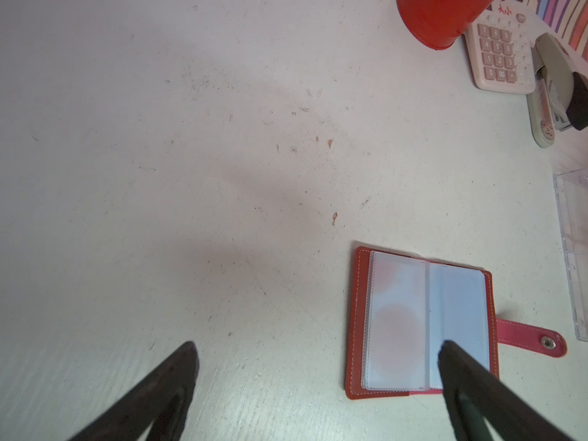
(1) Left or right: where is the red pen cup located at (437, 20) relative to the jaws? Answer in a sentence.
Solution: In the photo, the red pen cup located at (437, 20) is found to the right of the gripper.
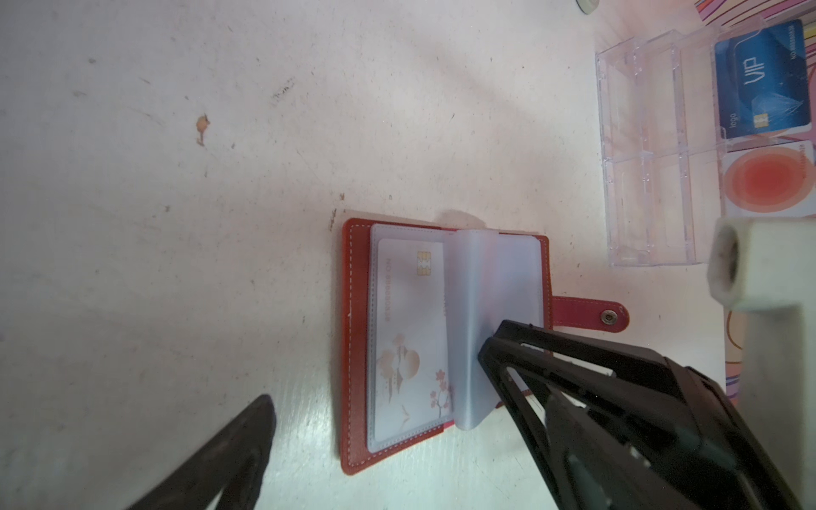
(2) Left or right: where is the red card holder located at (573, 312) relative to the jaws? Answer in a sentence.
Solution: In the photo, the red card holder located at (573, 312) is found to the right of the gripper.
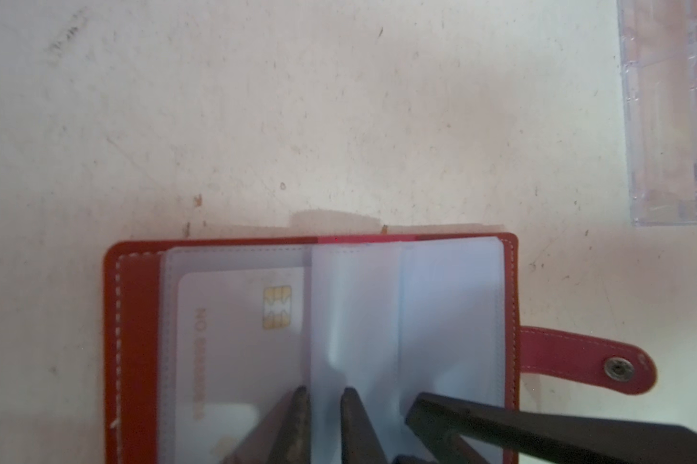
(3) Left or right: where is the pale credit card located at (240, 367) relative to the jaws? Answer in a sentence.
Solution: In the photo, the pale credit card located at (240, 367) is found to the left of the gripper.
